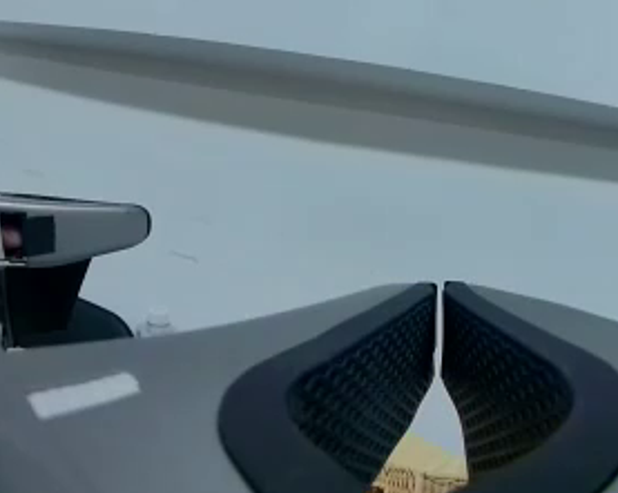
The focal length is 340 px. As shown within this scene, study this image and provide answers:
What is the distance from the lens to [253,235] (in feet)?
2.871

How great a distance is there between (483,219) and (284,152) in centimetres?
52.2

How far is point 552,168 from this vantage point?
701 mm

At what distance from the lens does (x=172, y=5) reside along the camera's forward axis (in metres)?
0.754

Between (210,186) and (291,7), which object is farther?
(210,186)

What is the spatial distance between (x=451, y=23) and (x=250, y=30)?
1.551 feet

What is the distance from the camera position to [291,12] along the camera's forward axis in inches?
26.75

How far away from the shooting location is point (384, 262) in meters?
0.806

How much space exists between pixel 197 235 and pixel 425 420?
694 mm

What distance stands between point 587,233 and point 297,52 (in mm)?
853

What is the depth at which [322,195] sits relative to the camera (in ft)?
2.747

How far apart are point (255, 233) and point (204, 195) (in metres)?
0.168

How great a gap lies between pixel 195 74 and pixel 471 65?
0.759 m

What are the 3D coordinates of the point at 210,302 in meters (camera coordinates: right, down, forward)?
(-0.237, 0.137, 0.900)

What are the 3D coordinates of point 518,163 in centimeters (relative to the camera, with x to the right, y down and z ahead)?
(51.7, -18.4, 72.1)

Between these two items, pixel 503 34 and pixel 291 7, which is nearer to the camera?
pixel 503 34

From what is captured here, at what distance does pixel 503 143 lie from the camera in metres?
0.729

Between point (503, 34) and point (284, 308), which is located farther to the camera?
point (284, 308)

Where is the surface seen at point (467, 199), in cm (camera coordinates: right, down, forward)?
(37.4, -9.9, 75.7)

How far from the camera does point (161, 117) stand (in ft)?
3.076

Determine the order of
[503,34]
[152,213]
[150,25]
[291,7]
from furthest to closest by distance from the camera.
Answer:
[152,213] > [150,25] > [291,7] > [503,34]

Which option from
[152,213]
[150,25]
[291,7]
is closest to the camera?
[291,7]

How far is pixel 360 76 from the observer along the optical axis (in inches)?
28.71
